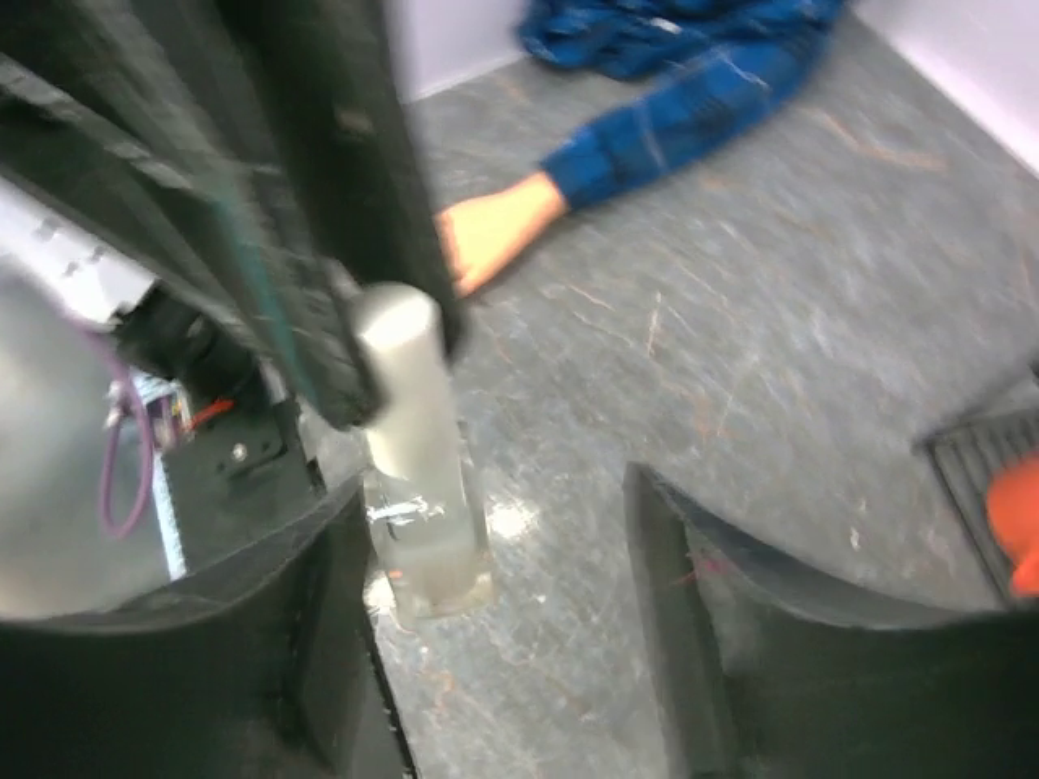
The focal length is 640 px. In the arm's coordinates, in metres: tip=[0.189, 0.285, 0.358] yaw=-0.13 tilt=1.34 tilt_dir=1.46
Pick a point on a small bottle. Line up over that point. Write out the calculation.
Small bottle: pixel (426, 544)
Spot straight below the gripper: (559, 636)
Gap right in the picture ≈ -0.012 m
Gap up in the picture ≈ -0.022 m (measured parallel to the ground, though from here the point appears above the landing spot)
Picture right, in the arm's axes = (cos(yaw), sin(yaw)) = (cos(-0.13), sin(-0.13)) = (0.992, -0.130)
Picture up, in the arm's axes = (-sin(yaw), cos(yaw)) = (0.130, 0.992)
Move = gap right · picture right + gap up · picture up = -0.012 · (0.992, -0.130) + (-0.022) · (0.130, 0.992) = (-0.015, -0.020) m
New position = tip + move = (0.189, 0.285) + (-0.015, -0.020) = (0.174, 0.265) m
Length of the move = √((-0.015)² + (-0.020)²) = 0.025 m
Already lined up (within 0.02 m)? 0.025 ≥ 0.02, so no
